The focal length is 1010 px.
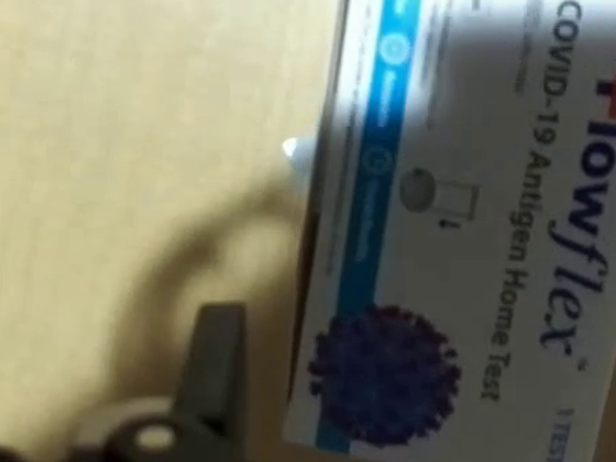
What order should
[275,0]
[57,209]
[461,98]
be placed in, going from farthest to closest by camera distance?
[57,209] → [275,0] → [461,98]

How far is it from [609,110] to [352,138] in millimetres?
47

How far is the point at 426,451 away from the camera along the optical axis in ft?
0.67

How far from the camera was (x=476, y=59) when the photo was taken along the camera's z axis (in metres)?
0.18

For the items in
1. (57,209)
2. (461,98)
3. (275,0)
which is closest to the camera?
(461,98)

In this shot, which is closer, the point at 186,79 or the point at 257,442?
the point at 186,79

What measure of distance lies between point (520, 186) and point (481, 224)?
0.01 m

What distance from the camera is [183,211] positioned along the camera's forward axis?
30.3 centimetres

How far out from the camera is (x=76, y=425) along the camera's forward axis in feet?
1.08

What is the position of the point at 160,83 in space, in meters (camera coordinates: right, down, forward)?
(-0.043, -0.043, 0.294)

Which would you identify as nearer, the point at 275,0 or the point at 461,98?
the point at 461,98

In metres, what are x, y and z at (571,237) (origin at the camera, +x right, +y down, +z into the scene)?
(0.049, 0.001, 0.187)

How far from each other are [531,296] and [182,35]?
143mm

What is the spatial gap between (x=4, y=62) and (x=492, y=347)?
0.18 meters

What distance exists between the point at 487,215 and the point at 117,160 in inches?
5.78

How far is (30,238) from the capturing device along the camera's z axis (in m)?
0.31

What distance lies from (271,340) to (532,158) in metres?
0.14

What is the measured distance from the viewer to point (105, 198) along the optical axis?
1.004 ft

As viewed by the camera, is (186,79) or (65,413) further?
(65,413)

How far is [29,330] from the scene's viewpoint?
0.32 metres

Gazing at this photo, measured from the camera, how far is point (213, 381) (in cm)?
13.1

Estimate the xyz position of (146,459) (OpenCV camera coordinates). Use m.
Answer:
(-0.018, 0.025, 0.112)

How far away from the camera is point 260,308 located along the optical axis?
30.6 cm
